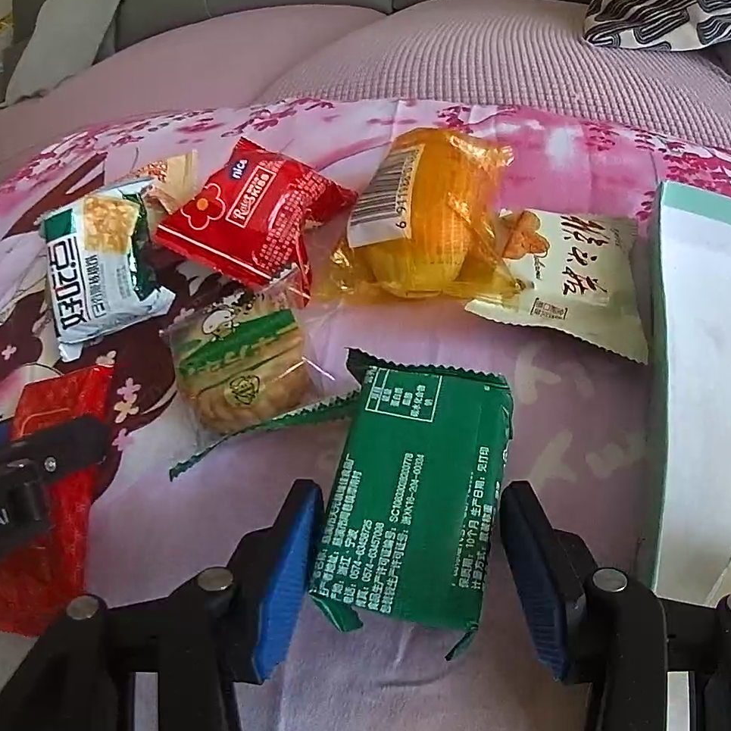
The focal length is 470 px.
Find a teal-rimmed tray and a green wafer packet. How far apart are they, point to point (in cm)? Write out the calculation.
Teal-rimmed tray: pixel (666, 380), depth ≈ 11.7 cm
Green wafer packet: pixel (422, 494), depth ≈ 10.9 cm
Gap across the image ≈ 7.4 cm
Depth gap = 11.7 − 10.9 = 0.8 cm
Total distance = √(gap across the image² + depth gap²) = √(7.4² + 0.8²) = 7.4 cm
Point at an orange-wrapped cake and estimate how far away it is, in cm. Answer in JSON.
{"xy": [422, 221], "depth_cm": 15.3}
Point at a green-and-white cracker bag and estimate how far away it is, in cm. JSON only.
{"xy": [107, 267], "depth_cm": 17.2}
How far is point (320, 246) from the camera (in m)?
0.207
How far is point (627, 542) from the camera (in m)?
0.122
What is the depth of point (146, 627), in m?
0.065
